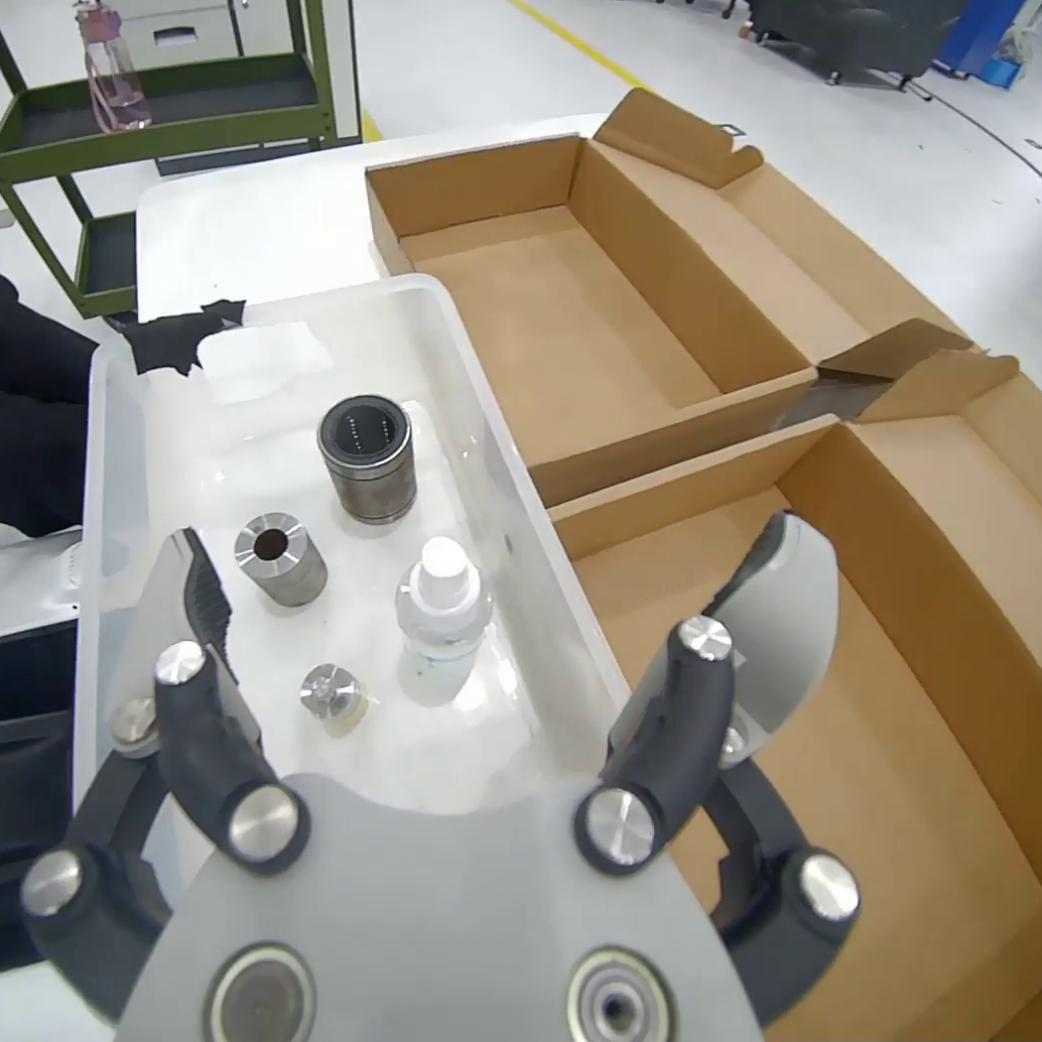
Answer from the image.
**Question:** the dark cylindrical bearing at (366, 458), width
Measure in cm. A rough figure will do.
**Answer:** 5 cm

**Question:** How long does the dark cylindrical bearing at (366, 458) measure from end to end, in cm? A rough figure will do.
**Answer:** 8 cm

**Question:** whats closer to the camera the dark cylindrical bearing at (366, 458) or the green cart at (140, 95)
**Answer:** the dark cylindrical bearing

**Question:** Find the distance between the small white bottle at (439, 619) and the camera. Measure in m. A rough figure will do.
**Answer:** 0.17 m

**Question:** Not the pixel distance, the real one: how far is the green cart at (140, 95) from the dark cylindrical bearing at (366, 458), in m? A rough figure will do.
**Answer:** 1.19 m

